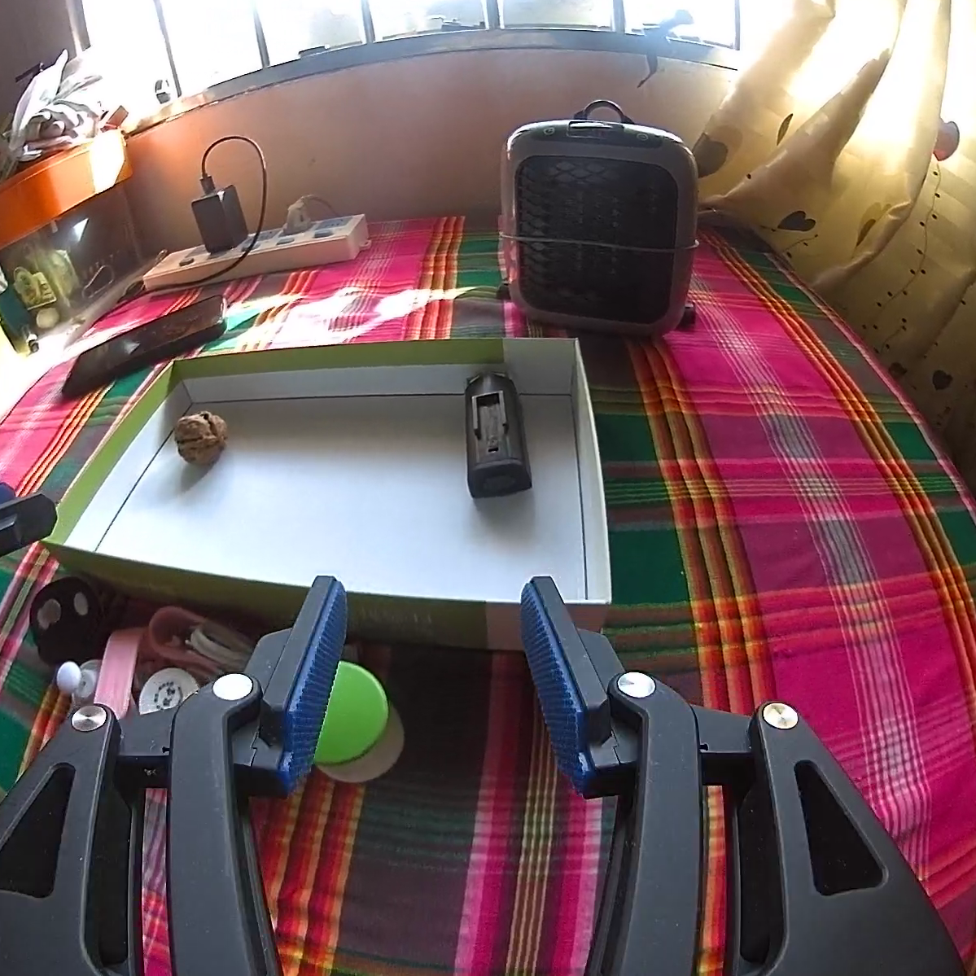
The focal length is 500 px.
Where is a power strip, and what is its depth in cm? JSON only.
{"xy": [262, 248], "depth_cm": 44.8}
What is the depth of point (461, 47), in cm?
40.0
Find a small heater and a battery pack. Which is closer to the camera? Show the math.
Small heater: at (600, 232), depth ≈ 25.0 cm
Battery pack: at (496, 448), depth ≈ 20.7 cm
Comparison: 20.7 < 25.0
Answer: battery pack
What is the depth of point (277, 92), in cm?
46.2
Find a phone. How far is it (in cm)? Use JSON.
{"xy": [144, 346], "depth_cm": 35.9}
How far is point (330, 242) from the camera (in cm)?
43.4
